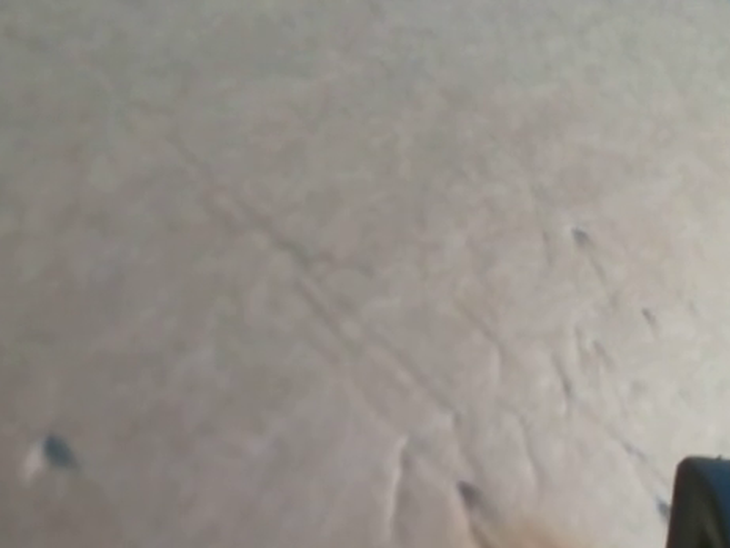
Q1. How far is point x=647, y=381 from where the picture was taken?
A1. It's 0.150 metres away.

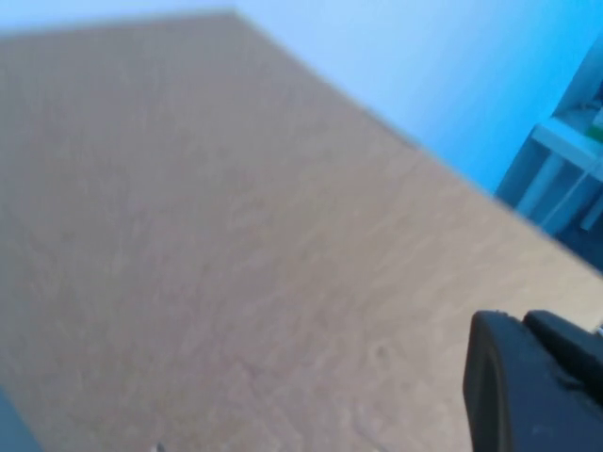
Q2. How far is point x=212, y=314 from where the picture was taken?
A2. It's 0.234 metres away.

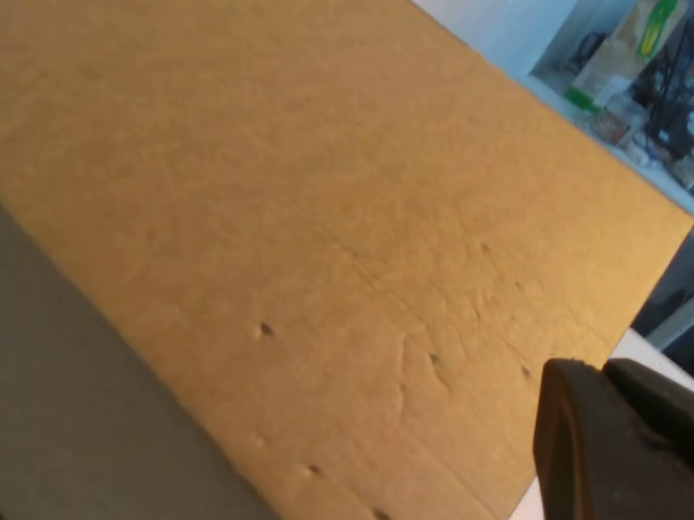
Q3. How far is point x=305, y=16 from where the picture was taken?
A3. It's 0.297 metres away.

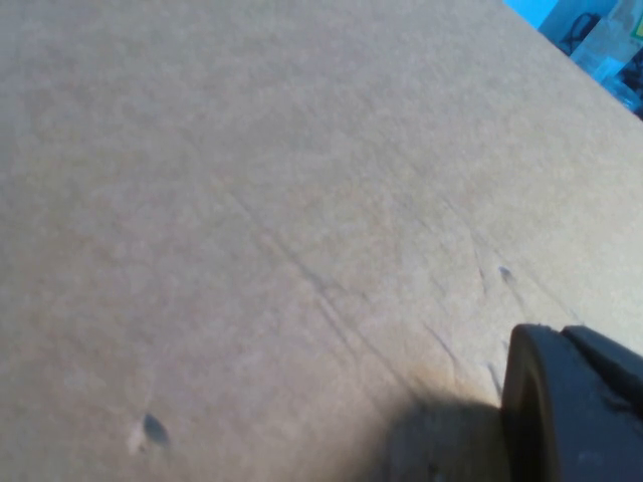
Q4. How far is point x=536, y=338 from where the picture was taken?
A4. It's 0.103 metres away.

